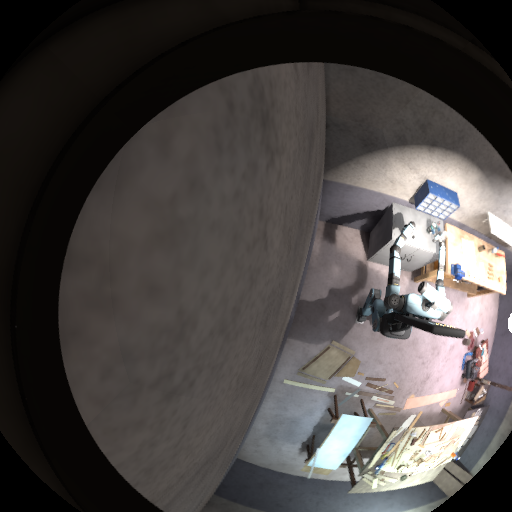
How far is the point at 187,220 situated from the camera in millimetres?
121

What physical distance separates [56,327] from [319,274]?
265.0 centimetres

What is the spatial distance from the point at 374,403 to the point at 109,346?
322.2cm

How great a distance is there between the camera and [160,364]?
4.62 inches

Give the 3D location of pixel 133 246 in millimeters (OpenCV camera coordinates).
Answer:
(-64, -5, 84)

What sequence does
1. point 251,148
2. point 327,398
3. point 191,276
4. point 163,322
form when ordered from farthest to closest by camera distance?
point 327,398 > point 251,148 > point 191,276 > point 163,322

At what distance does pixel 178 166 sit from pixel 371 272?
2.782m

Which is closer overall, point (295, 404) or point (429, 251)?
point (429, 251)

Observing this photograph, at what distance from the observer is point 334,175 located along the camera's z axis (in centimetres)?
164.0

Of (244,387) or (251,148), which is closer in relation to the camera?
(251,148)

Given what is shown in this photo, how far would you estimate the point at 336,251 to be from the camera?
2509 mm

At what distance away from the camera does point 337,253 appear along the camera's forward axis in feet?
8.194

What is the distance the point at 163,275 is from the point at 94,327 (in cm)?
5.6

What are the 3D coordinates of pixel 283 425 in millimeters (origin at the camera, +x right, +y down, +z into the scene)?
(411, 2536, 1962)

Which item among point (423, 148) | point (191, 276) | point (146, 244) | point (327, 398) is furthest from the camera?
point (327, 398)

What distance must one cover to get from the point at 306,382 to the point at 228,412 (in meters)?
2.330

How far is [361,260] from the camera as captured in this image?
7.800 feet

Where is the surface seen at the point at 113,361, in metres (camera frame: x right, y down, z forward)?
(-0.084, 0.062, 0.075)

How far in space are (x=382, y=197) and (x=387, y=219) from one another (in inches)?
10.73

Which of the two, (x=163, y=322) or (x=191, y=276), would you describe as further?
(x=191, y=276)

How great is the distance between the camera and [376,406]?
5.529 ft

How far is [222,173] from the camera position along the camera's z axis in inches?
5.68

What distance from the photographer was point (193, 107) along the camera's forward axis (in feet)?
0.292
